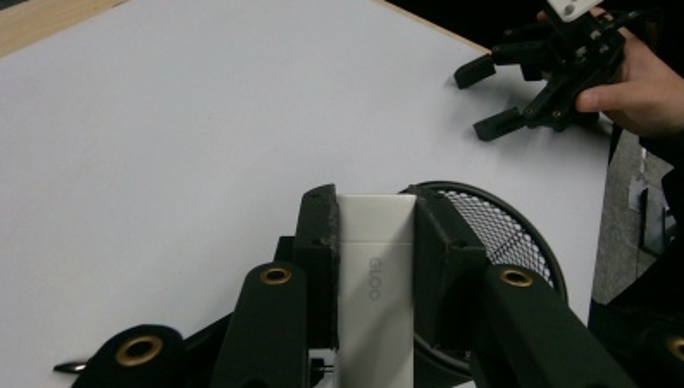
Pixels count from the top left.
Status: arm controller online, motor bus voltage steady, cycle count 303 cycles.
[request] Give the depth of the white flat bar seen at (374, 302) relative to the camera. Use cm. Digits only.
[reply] 9.5
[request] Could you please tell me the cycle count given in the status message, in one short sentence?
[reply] The cycle count is 303 cycles.
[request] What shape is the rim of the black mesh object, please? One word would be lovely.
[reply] Round
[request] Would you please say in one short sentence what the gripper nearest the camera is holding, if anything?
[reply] It is holding a white rectangular object with grey lettering on it.
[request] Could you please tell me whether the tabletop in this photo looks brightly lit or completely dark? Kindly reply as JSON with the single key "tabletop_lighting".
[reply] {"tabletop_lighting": "brightly lit"}
